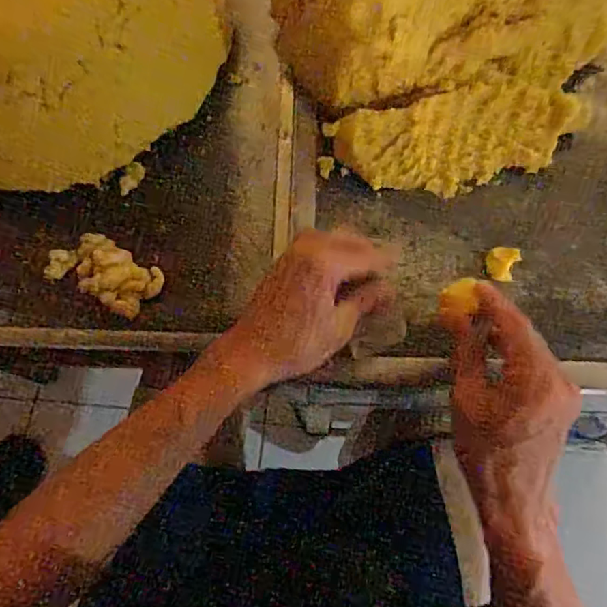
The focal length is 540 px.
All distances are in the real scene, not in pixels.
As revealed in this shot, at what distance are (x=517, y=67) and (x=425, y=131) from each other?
0.306ft

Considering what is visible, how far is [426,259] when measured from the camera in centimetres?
47.3

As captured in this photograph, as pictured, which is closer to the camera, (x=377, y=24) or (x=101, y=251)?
(x=377, y=24)

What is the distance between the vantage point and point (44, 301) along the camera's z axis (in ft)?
1.517

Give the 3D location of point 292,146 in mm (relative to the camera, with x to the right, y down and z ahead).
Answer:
(-11, -148, 515)

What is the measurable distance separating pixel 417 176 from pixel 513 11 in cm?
14.9

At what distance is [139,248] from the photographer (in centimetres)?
48.4

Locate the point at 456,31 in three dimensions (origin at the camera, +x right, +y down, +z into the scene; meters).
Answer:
(0.127, -0.226, 0.453)

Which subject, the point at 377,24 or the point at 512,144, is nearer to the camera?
the point at 377,24

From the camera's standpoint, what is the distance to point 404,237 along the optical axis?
477 mm

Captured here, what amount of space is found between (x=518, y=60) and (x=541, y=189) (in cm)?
11.3

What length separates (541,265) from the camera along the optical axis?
0.469m

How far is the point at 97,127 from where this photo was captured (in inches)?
18.65

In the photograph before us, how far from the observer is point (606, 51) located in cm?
52.9

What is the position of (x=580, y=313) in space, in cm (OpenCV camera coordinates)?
(22.8, 0.8, 44.9)

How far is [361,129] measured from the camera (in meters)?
0.478

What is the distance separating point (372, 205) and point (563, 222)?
0.169m

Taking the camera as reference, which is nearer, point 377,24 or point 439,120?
point 377,24

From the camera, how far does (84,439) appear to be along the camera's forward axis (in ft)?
1.421

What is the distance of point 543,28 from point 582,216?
0.532ft

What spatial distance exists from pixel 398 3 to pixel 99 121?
26.7cm
